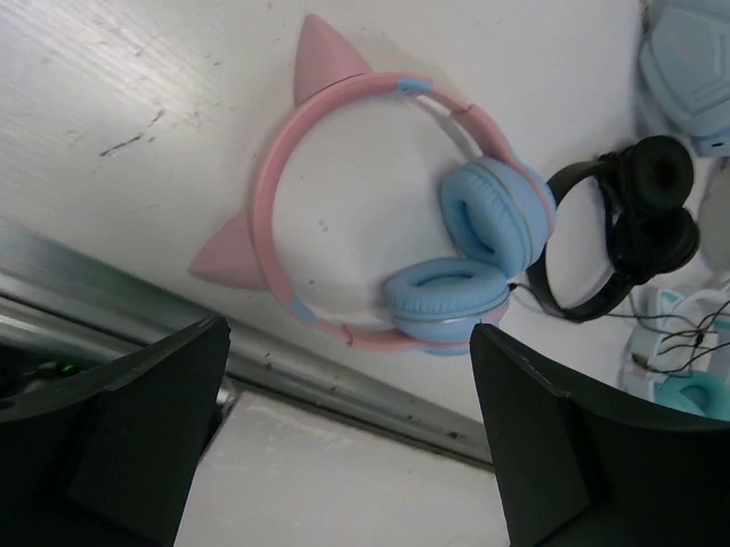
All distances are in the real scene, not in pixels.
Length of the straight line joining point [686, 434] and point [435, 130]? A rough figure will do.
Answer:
I get 30 cm.
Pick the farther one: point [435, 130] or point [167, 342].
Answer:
Point [435, 130] is farther.
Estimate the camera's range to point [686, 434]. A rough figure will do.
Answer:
I'd say 5 cm.
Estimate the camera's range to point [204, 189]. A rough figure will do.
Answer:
I'd say 26 cm.
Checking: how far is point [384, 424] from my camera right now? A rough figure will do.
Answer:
Roughly 39 cm.
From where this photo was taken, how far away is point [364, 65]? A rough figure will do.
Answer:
Depth: 28 cm.
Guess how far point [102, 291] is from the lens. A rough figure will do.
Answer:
I'd estimate 26 cm.
